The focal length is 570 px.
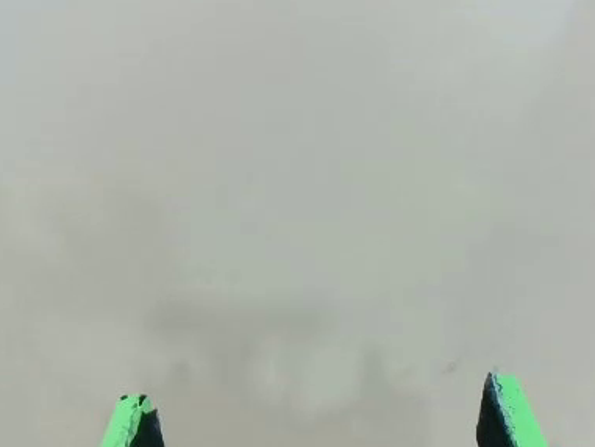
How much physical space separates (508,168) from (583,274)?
80 mm

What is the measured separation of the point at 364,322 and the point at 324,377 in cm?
3.6

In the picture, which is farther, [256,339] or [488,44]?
[488,44]

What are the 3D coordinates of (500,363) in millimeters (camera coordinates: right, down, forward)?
(113, 77, 294)

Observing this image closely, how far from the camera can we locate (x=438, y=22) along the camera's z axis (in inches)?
13.45

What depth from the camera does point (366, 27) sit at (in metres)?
0.33

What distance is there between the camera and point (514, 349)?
0.973 ft

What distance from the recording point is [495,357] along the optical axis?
0.29 metres

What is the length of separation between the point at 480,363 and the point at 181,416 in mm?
162

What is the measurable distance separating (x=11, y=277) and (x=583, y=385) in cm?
32.9

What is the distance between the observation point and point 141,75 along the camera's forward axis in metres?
0.31

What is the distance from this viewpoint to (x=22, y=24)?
308mm

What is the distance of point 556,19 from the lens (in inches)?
14.09

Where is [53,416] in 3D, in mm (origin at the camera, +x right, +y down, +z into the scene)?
(-125, 95, 257)

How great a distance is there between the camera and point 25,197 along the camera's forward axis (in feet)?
0.93

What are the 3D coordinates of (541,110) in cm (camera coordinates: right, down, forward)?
(15.5, -7.5, 33.6)

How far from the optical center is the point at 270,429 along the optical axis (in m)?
0.27

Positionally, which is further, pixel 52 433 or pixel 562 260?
pixel 562 260

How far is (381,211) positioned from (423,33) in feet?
0.40

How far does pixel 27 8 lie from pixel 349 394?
29.9cm

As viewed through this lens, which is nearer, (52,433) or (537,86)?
(52,433)
